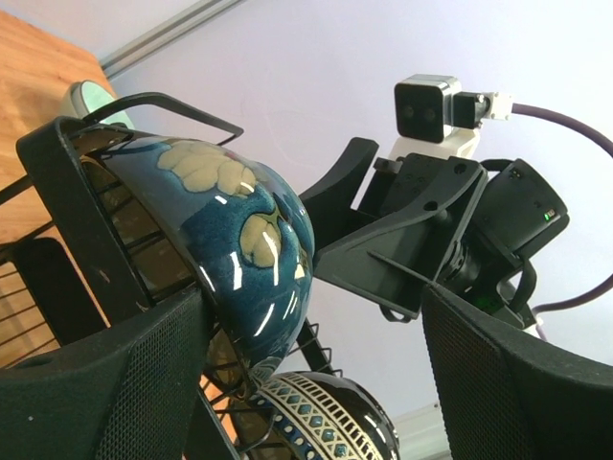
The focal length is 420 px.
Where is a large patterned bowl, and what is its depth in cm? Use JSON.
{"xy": [219, 201], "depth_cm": 14.1}
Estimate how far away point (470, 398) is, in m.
0.098
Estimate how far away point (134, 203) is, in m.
0.144
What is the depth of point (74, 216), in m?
0.143
